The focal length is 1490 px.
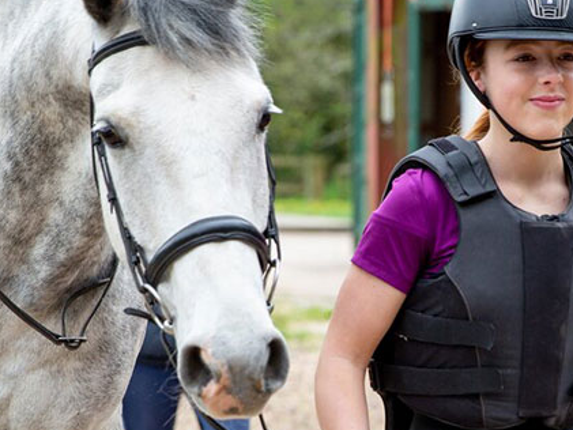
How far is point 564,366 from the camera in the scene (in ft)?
7.74

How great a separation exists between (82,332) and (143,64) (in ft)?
2.18

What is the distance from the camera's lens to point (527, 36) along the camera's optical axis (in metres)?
2.33

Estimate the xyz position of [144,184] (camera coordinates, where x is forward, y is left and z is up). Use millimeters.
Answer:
(2202, 207, 45)

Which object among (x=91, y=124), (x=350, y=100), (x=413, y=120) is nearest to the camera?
(x=91, y=124)

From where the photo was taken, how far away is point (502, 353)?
2334mm

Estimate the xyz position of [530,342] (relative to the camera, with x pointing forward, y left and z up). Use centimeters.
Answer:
(234, -39, -20)

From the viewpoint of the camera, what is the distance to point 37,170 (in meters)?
2.63

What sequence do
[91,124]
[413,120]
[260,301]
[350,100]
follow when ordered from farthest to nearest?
1. [350,100]
2. [413,120]
3. [91,124]
4. [260,301]

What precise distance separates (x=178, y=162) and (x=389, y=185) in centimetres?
45

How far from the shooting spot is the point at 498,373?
2.33m

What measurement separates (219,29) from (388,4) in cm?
786

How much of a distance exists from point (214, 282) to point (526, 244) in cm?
57

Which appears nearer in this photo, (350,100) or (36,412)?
(36,412)

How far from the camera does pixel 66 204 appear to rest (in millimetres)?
2621

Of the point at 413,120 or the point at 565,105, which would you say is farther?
the point at 413,120

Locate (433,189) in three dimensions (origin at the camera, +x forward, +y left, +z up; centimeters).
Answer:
(238, -24, 4)

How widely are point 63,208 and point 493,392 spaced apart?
0.83 meters

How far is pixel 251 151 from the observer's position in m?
2.23

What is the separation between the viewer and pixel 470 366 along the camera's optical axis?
7.69 feet

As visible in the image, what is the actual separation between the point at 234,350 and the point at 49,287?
31.7 inches

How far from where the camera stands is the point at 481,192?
7.71ft

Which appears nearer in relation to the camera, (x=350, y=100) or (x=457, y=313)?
(x=457, y=313)
